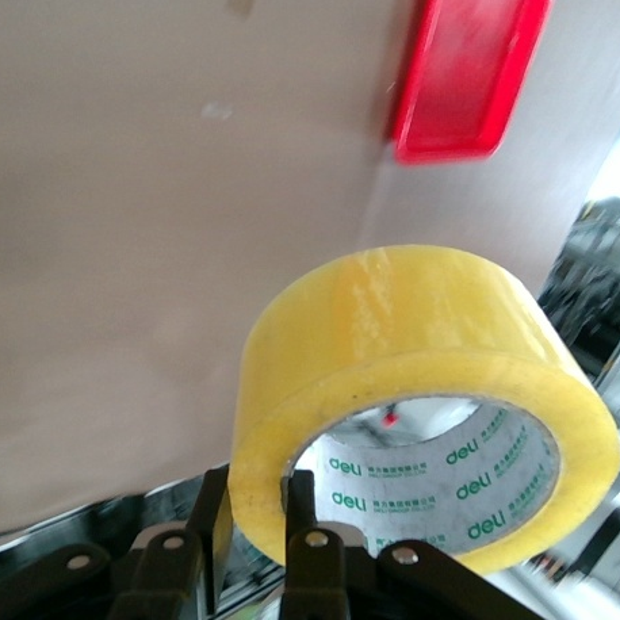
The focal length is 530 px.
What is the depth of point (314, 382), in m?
0.124
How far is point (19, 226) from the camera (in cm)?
53.4
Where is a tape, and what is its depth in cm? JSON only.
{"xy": [425, 329], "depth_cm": 12.4}
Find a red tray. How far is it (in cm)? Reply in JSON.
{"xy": [482, 18], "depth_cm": 75.4}
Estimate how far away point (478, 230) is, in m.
1.082
